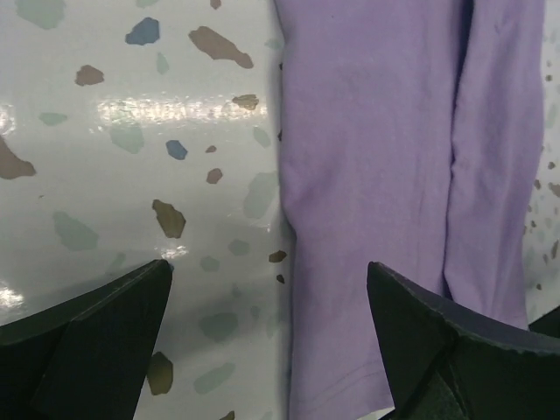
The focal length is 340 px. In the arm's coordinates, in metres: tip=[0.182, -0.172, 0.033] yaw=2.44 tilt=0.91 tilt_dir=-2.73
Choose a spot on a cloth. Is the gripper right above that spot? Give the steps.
Cloth: at (413, 104)
Spot straight below the gripper: (243, 259)
Gap right in the image: about 0.111 m
Gap up in the image: about 0.089 m
Image right, in the arm's axes = (cos(yaw), sin(yaw)) = (cos(2.44), sin(2.44)) = (-0.764, 0.645)
Image up, in the arm's axes = (-sin(yaw), cos(yaw)) = (-0.645, -0.764)
Move = gap right * image right + gap up * image up = 0.111 * (-0.764, 0.645) + 0.089 * (-0.645, -0.764) = (-0.142, 0.004) m
Goal = tip + move = (0.182, -0.172) + (-0.142, 0.004) = (0.040, -0.168) m
Length of the move = sqrt((-0.142)^2 + 0.004^2) = 0.142 m
Lined up (within 0.02 m)? 0.142 >= 0.02, so no
